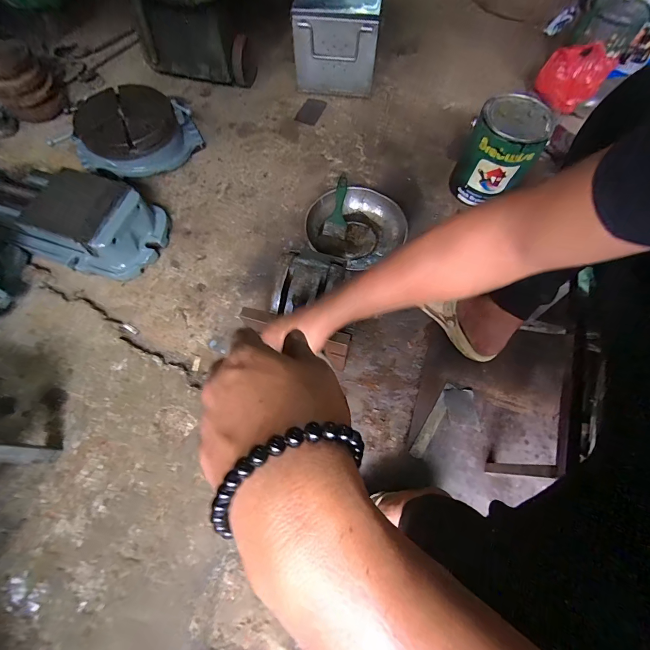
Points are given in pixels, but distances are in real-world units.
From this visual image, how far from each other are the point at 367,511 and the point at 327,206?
0.824 m

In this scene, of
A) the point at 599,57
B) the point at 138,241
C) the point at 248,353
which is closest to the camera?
the point at 248,353

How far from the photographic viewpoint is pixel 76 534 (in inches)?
22.22

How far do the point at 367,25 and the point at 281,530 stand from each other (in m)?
1.256

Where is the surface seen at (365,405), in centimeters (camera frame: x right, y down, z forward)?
(8.6, 16.9, 68.5)

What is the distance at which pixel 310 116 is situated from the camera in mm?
1114

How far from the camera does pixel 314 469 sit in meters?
0.117

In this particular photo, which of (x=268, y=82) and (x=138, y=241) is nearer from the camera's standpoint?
(x=138, y=241)

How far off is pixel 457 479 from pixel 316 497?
2.065 ft

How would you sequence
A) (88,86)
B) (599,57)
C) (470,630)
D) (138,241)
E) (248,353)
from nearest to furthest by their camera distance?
(470,630) < (248,353) < (138,241) < (599,57) < (88,86)

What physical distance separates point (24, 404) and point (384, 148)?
1.117 metres

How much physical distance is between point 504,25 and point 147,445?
6.567 feet

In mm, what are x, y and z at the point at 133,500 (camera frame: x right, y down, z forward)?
(-347, 319, 590)

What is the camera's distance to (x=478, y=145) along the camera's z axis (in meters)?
0.787

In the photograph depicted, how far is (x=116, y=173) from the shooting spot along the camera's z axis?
0.911m

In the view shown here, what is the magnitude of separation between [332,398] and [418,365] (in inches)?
23.58

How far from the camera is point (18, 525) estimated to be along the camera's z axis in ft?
1.868

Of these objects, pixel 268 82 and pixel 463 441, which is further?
pixel 268 82

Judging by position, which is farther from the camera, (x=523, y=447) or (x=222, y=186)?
(x=222, y=186)

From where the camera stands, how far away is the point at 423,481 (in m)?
0.621

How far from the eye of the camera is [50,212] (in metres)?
0.743

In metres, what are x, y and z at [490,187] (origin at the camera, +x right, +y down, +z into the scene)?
(0.420, -0.349, 0.827)

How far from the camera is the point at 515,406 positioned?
0.686 metres
